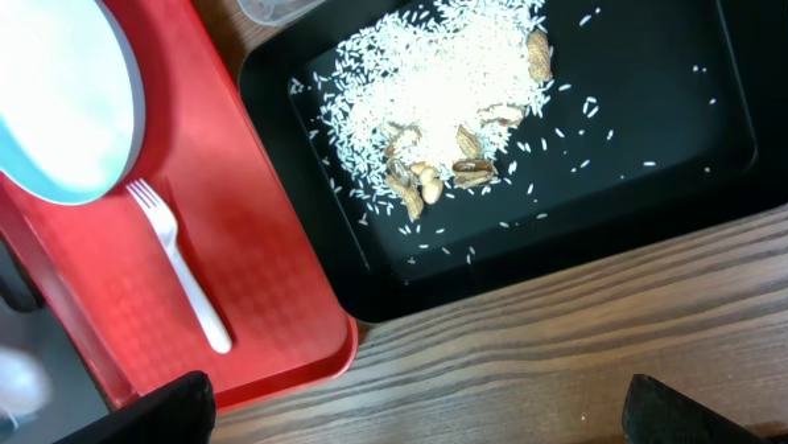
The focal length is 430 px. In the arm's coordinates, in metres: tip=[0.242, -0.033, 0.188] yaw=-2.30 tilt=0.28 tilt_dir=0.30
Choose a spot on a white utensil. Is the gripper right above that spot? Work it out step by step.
White utensil: at (156, 210)
Spot straight below the gripper: (492, 208)
Gap right in the picture: about -0.269 m
Gap up in the picture: about -0.017 m
Picture right, in the arm's axes = (cos(yaw), sin(yaw)) = (cos(-2.30), sin(-2.30)) = (-0.666, -0.746)
Picture up, in the arm's axes = (-sin(yaw), cos(yaw)) = (0.746, -0.666)
Move = gap right * picture right + gap up * picture up = -0.269 * (-0.666, -0.746) + (-0.017) * (0.746, -0.666) = (0.166, 0.212) m
Goal = tip + move = (0.242, -0.033) + (0.166, 0.212) = (0.408, 0.179) m
Length of the move = sqrt(0.166^2 + 0.212^2) = 0.269 m
Lined up (within 0.02 m)? 0.269 >= 0.02, so no
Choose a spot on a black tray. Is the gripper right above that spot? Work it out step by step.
Black tray: at (734, 149)
Spot straight below the gripper: (492, 208)
Gap right in the picture: about 0.130 m
Gap up in the picture: about 0.040 m
Picture right, in the arm's axes = (cos(yaw), sin(yaw)) = (cos(-2.30), sin(-2.30)) = (-0.666, -0.746)
Picture up, in the arm's axes = (-sin(yaw), cos(yaw)) = (0.746, -0.666)
Move = gap right * picture right + gap up * picture up = 0.130 * (-0.666, -0.746) + 0.040 * (0.746, -0.666) = (-0.057, -0.124) m
Goal = tip + move = (0.242, -0.033) + (-0.057, -0.124) = (0.185, -0.157) m
Length of the move = sqrt((-0.057)^2 + (-0.124)^2) = 0.136 m
Lined up (within 0.02 m)? 0.136 >= 0.02, so no
